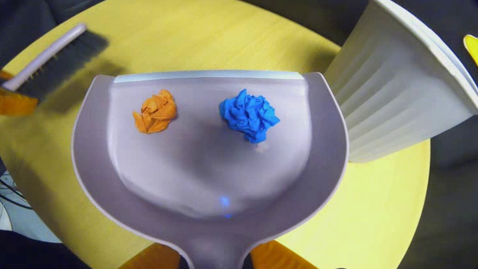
(1) What would you say the width of the blue wad at (250, 115) is?
Solution: The blue wad at (250, 115) is roughly 4.3 cm across.
(2) The blue wad at (250, 115) — depth?
Solution: The blue wad at (250, 115) sits 15.9 cm from the camera.
(3) What's the spatial distance between the orange wad at (154, 111) and the blue wad at (250, 115)?
Solution: In the real scene, the orange wad at (154, 111) and the blue wad at (250, 115) are separated by 7.8 cm, point to point.
